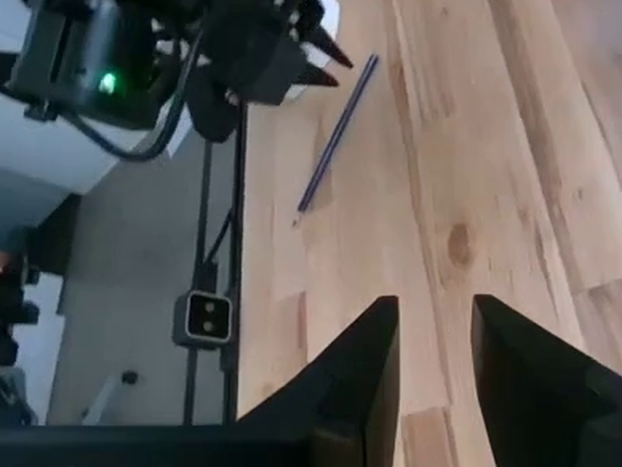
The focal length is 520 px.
(1) The surface at (10, 154) is how far from the surface at (67, 21), in metres? Roughly is fine.
Solution: 3.9
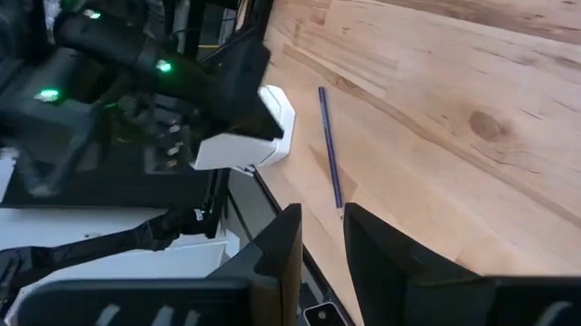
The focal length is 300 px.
(2) The surface at (391, 181) is how far from the surface at (13, 300), in metres? Roughly is fine.
Solution: 0.6
